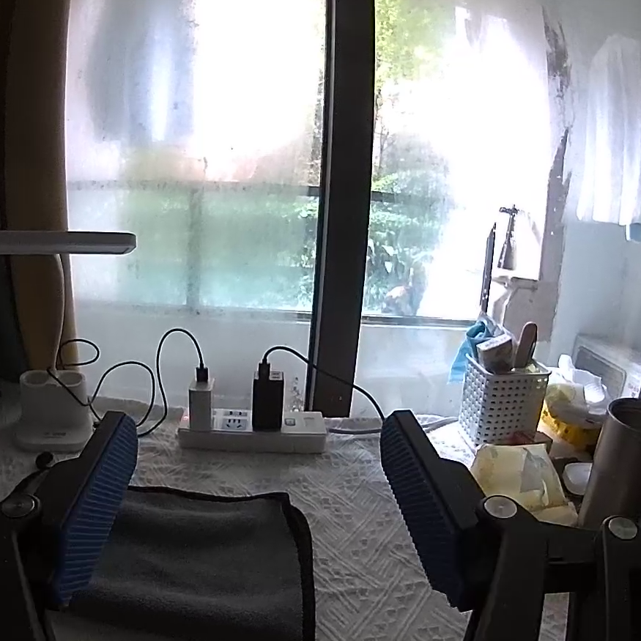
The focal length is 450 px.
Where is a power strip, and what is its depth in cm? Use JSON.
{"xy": [302, 431], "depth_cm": 56.1}
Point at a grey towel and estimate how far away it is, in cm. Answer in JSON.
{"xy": [193, 566], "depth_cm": 33.2}
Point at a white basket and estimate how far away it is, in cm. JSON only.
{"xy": [502, 404], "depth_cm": 50.7}
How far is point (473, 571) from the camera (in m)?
0.063
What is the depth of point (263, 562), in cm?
34.0
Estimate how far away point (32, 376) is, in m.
0.548
